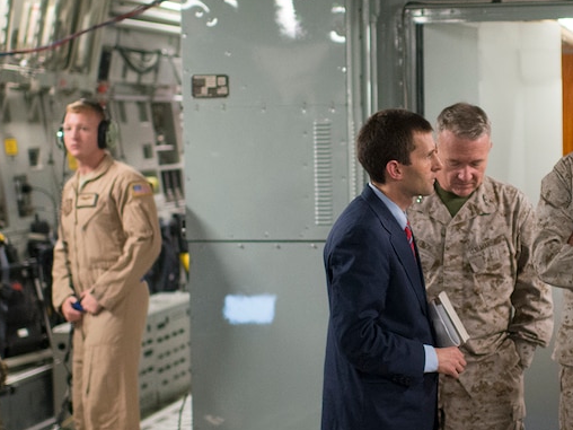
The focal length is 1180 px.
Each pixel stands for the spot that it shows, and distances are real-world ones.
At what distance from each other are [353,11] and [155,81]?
15.8 feet

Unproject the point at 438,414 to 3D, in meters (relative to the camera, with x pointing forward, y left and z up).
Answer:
(4.23, -0.55, -0.72)

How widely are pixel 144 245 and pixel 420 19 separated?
5.28ft

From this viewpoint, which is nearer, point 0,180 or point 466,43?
point 466,43

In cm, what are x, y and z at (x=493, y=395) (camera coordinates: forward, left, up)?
(418, -74, -65)

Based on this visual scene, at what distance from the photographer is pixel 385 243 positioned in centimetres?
338

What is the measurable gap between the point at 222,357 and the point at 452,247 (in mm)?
1606

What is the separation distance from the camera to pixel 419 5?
5.26m

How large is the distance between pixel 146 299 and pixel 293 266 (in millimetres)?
735

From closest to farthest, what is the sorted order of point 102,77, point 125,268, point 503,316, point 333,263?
point 333,263 < point 503,316 < point 125,268 < point 102,77

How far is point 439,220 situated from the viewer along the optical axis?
4.27m

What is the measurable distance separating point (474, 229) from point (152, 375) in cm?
414

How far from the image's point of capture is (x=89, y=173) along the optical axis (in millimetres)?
5556

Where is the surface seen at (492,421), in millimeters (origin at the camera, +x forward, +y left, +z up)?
(4198, -743, -744)

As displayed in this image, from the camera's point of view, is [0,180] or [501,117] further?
[0,180]

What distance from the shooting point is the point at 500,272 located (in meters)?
4.22

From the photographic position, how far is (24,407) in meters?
7.35

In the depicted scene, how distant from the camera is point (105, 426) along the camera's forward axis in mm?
5437

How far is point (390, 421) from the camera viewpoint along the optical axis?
11.1 ft

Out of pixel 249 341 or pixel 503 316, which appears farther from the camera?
pixel 249 341

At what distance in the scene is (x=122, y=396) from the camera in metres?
5.43

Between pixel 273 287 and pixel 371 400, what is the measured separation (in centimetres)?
201

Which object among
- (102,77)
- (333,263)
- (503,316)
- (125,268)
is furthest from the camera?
(102,77)
